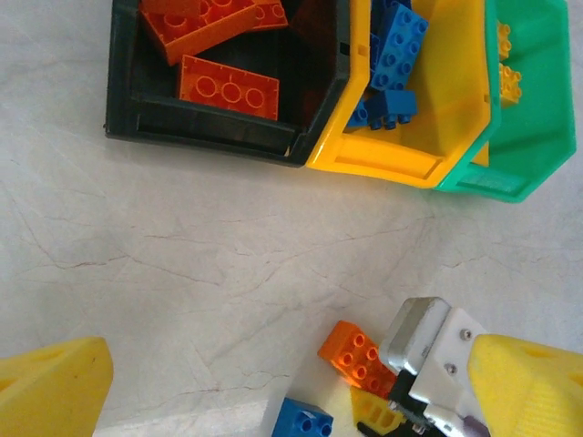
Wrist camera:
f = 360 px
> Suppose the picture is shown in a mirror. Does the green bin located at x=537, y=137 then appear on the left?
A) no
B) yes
B)
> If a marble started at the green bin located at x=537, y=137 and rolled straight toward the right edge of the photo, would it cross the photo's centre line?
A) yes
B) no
B)
